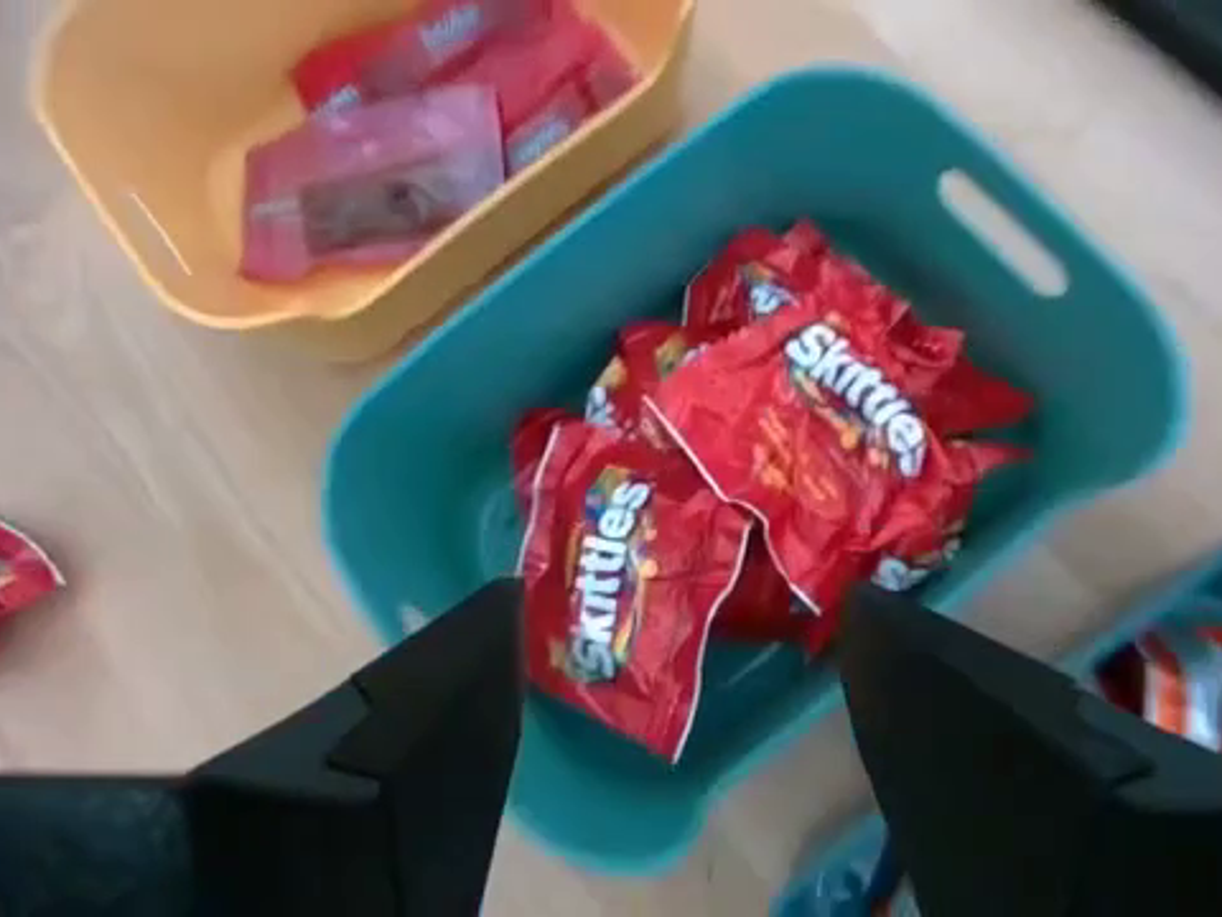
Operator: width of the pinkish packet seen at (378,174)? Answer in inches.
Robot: 2.4 in
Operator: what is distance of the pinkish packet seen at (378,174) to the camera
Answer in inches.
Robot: 12.5 in
